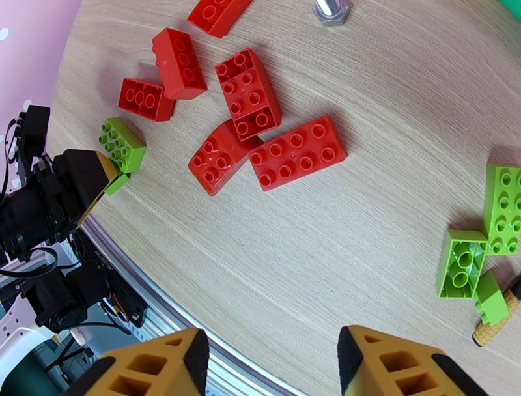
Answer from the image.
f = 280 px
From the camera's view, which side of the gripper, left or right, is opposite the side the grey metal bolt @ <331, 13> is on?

Left.

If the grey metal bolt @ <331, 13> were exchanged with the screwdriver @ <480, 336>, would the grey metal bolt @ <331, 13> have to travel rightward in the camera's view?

Yes.

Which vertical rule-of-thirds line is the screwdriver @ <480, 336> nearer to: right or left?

Right.

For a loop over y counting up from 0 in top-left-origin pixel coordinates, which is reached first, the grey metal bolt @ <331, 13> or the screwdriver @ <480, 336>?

The grey metal bolt.

